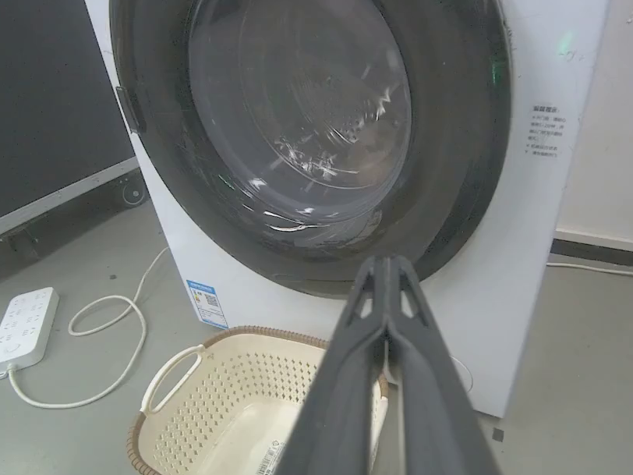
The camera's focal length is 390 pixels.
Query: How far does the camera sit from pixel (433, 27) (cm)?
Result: ~30.6 cm
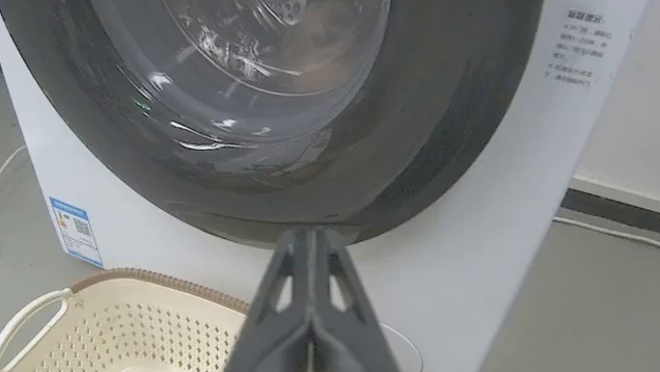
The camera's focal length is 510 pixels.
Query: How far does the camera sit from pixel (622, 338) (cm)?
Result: ~75.9 cm
